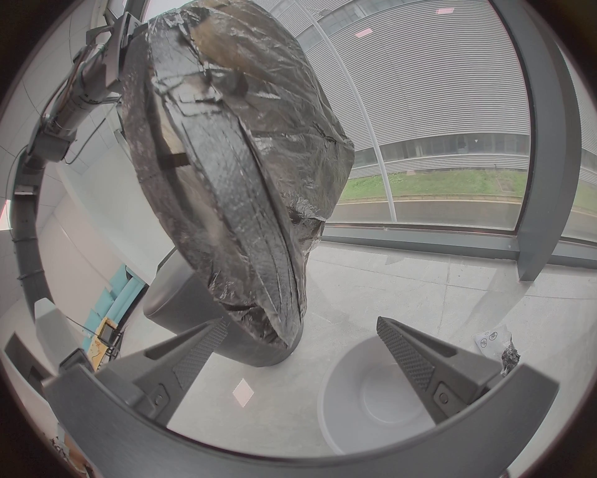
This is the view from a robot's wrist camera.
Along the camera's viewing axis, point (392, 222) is 607 millimetres out.
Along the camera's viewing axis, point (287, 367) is 455 millimetres out.
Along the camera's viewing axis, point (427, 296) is 398 millimetres out.
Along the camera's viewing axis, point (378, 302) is 479 millimetres out.
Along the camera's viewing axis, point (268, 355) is 418 millimetres out.
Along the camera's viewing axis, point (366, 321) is 453 millimetres out.
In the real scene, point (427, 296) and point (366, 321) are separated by 208 millimetres, point to point.
